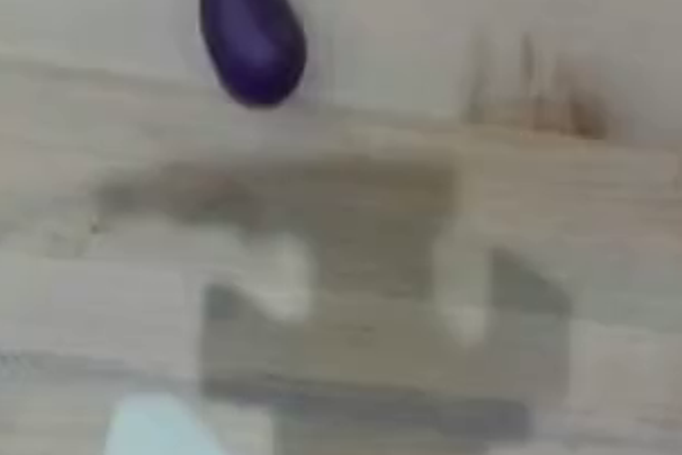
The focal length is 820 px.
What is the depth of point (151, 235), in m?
0.417
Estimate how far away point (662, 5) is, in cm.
43.6
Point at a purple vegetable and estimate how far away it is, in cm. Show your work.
Pixel: (253, 28)
Endpoints: (200, 27), (287, 2)
Size in the image = sqrt((287 - 200)**2 + (27 - 2)**2) = 91 px
Physical size ~ 4.2 cm
Depth = focal length * physical size / size in the image = 820 * 4.2 / 91 = 37.8 cm
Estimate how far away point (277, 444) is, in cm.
42.3
